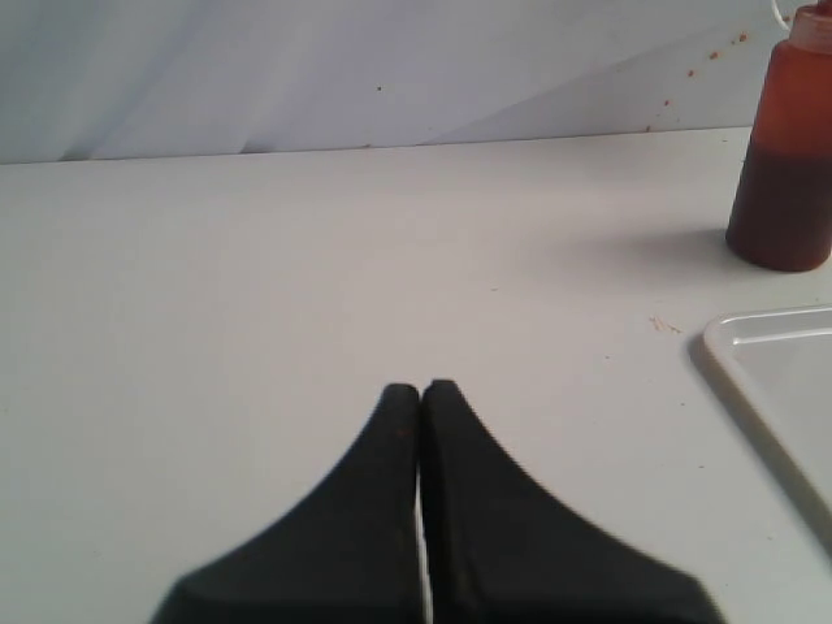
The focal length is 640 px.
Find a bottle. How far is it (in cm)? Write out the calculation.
Location: (783, 170)
Opposite edges: (778, 43), (778, 271)
Size in pixels = 271 − 43 = 228 px
Actual size ≈ 15.3 cm
Distance from the camera = focal length × actual size ÷ size in pixels = 640 × 15.3 ÷ 228 = 42.9 cm
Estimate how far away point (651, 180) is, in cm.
58.5
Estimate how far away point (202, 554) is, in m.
0.293
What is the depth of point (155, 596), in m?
0.278
